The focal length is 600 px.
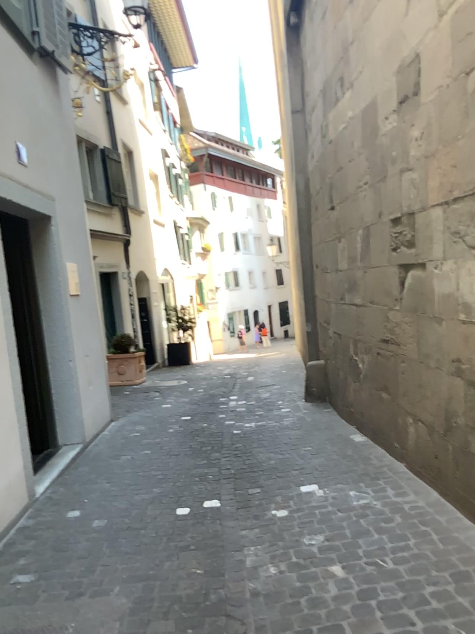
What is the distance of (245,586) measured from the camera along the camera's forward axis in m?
2.69

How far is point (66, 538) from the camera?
3.41m

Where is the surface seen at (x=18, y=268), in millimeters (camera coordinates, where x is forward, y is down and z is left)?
(4928, -398, 1787)

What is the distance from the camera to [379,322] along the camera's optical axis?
4.38 metres

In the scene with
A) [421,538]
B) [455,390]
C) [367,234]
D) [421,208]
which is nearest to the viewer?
[421,538]

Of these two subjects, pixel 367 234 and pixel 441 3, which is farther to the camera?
pixel 367 234

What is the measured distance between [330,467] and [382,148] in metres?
2.21

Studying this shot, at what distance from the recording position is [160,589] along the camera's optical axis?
2.73m

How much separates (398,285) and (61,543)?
2564 mm

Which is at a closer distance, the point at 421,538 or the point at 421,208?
the point at 421,538

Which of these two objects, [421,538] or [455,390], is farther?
[455,390]

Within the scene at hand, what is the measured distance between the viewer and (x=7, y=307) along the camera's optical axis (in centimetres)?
394

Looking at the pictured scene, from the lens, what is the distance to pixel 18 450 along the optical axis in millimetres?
3869

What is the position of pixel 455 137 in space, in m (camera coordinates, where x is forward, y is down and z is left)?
(2.97, -0.87, -1.06)

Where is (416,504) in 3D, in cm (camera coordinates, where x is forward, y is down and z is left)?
(338, 105, -100)

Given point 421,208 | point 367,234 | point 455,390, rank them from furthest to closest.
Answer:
1. point 367,234
2. point 421,208
3. point 455,390

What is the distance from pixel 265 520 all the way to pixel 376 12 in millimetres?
3309

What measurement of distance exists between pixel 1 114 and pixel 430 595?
4028mm

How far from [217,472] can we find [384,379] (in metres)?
1.41

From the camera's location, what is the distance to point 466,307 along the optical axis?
291 cm

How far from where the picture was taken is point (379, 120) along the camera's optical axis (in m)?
4.08

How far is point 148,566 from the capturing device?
2.97m

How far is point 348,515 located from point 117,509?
1463 millimetres
